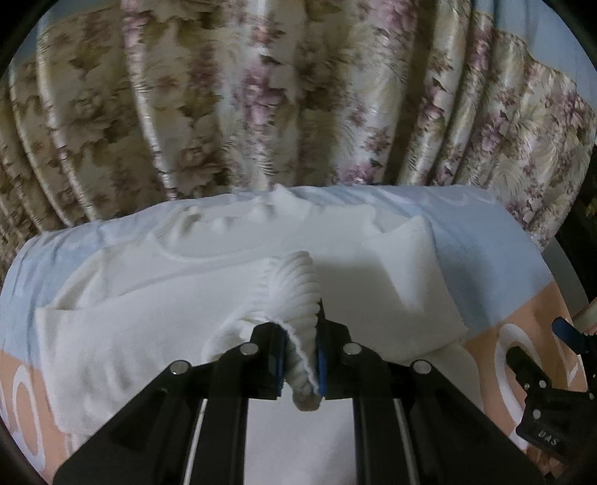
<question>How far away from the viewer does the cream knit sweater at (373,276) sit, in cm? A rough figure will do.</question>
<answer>The cream knit sweater at (373,276) sits about 21 cm away.</answer>
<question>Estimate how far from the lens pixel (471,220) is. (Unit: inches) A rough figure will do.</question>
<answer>Looks like 11 in.</answer>
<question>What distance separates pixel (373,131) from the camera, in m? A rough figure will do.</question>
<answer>The depth is 0.38 m.</answer>
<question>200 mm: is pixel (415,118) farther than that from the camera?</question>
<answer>yes</answer>
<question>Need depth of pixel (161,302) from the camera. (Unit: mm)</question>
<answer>Its depth is about 180 mm.</answer>
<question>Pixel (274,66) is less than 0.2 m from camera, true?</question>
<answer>no</answer>
